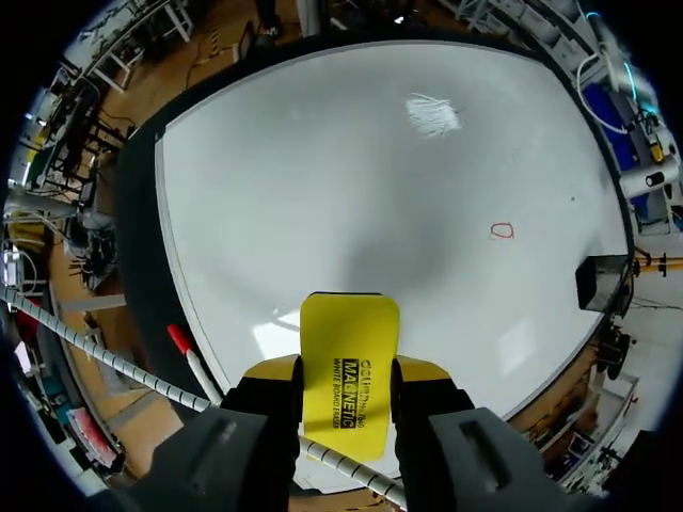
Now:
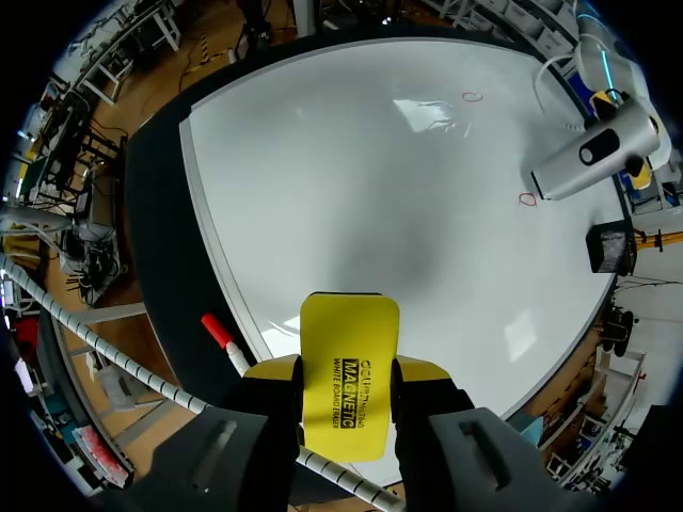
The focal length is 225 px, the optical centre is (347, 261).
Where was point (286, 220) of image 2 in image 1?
[232, 248]
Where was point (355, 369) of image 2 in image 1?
moved
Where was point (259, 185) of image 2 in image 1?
[212, 211]
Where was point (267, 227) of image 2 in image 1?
[216, 254]
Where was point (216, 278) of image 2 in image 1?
[178, 294]
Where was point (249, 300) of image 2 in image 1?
[202, 316]
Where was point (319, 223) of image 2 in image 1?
[259, 253]
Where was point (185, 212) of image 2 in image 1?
[156, 231]
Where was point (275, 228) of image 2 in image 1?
[223, 255]
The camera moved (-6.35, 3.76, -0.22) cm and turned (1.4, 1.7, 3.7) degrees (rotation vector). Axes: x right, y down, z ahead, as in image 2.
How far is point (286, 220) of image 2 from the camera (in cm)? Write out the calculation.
Same point in image 1: (232, 248)
Lens distortion: too large to triangulate
Estimated depth ≈ 20.0 cm
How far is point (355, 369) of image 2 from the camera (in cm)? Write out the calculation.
Same point in image 1: it moved, so can't triangulate
Estimated depth ≈ 9.7 cm
